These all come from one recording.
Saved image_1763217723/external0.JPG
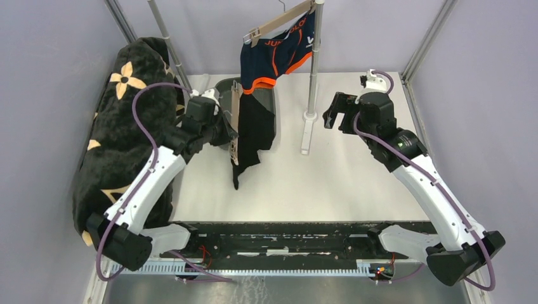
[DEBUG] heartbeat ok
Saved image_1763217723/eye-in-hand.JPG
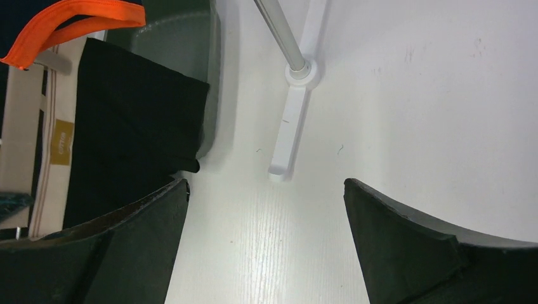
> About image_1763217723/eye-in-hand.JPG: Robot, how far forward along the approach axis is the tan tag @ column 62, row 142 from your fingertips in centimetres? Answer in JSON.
{"estimate_cm": 14.5}
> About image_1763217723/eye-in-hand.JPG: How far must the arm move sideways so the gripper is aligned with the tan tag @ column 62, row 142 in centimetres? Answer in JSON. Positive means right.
{"right_cm": -25.8}
